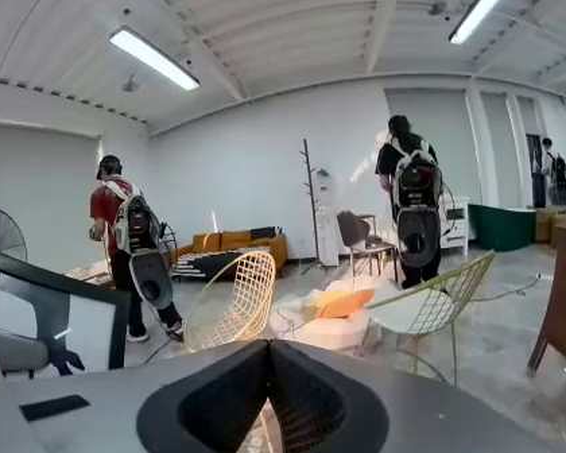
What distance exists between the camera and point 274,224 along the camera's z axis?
315.2cm

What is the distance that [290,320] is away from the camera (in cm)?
107.3

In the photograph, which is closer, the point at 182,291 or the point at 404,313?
the point at 404,313

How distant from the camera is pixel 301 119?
9.455ft

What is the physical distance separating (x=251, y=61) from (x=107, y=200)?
94.92 inches

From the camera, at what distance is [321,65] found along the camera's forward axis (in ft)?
8.23

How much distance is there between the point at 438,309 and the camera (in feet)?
2.23

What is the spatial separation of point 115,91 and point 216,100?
153.6 centimetres

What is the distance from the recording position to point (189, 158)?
3274 mm

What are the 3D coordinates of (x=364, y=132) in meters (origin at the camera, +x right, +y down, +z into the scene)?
(1.186, -1.359, 2.731)

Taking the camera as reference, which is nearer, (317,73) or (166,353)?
(166,353)

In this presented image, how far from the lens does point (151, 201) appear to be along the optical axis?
3303mm

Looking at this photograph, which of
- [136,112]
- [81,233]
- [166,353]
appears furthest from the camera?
[136,112]

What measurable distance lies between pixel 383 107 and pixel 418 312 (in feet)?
9.88

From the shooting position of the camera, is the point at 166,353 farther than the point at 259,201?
No

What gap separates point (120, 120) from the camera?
8.541ft

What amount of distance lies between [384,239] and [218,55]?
3279mm

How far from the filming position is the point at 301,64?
8.010 ft

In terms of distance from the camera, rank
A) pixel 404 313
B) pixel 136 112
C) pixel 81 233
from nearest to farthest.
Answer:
pixel 404 313, pixel 81 233, pixel 136 112

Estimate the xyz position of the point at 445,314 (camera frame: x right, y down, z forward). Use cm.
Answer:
(63.4, 33.2, 63.4)

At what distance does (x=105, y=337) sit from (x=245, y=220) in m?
3.13

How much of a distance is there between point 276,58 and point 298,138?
1149mm

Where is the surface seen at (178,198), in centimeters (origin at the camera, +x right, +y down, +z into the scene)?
(-187.2, -51.4, 337.9)
